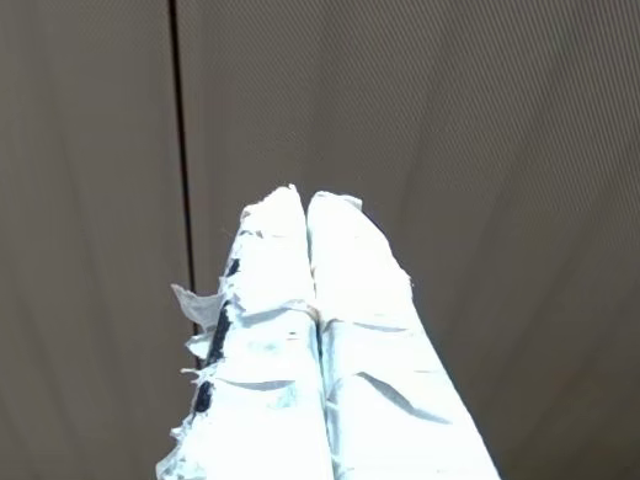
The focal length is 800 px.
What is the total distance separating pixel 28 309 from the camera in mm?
448

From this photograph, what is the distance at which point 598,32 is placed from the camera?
30.5cm

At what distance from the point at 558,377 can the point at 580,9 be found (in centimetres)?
28.7

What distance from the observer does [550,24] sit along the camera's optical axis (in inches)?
11.85

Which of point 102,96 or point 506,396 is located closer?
point 102,96

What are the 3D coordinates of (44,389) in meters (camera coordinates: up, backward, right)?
(-0.102, -0.527, -0.189)

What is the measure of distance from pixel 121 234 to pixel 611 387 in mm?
333

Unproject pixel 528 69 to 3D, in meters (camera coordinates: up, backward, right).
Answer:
(0.065, -0.319, 0.078)

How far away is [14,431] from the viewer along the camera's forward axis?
0.583 metres

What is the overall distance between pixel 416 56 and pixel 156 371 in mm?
288

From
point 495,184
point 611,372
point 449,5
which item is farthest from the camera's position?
point 611,372

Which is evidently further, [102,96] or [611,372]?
[611,372]

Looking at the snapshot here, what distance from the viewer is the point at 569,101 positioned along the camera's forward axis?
332 millimetres

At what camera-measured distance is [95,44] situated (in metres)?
0.300

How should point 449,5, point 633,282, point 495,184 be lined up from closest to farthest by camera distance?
point 449,5 < point 495,184 < point 633,282

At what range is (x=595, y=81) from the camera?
1.065 ft

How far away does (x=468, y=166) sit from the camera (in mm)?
362

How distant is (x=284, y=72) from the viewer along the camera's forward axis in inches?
12.42

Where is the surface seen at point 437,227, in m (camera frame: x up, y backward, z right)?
(0.006, -0.395, 0.055)

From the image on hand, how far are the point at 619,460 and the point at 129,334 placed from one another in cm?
39.7

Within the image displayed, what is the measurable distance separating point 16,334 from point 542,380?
331 millimetres

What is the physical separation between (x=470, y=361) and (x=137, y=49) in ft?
0.970

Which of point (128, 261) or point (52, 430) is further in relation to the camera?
point (52, 430)
